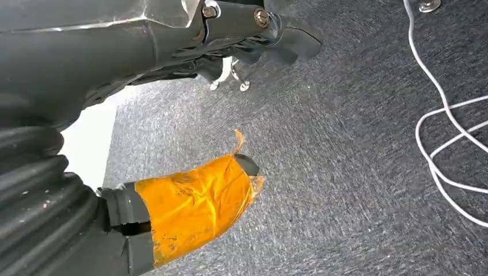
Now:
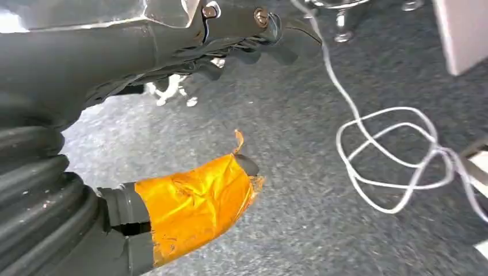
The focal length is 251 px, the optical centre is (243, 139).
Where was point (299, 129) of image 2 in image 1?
[366, 118]
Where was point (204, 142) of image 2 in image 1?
[256, 129]
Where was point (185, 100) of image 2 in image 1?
[239, 85]
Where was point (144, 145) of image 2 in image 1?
[196, 130]
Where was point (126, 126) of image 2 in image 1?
[179, 110]
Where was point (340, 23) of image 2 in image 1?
out of view
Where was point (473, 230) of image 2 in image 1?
out of view
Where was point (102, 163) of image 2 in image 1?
[158, 145]
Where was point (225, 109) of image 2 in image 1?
[279, 94]
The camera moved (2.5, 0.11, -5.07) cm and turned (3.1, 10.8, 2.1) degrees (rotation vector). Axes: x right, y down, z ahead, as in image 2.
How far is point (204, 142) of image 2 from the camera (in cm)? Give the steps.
In image 1: (256, 129)
Lens distortion: small
Corrected for the turn = (256, 129) rotated by (-3.1, -10.8, -2.1) degrees = (208, 143)
Disparity in x = 208 - 204 = 4 px, too small to triangulate
Depth by eye ≈ 94.7 cm
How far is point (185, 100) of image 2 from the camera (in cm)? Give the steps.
In image 1: (239, 85)
Lens distortion: small
Corrected for the turn = (239, 85) rotated by (-3.1, -10.8, -2.1) degrees = (189, 99)
Disparity in x = 189 - 185 = 4 px, too small to triangulate
Depth by eye ≈ 111.5 cm
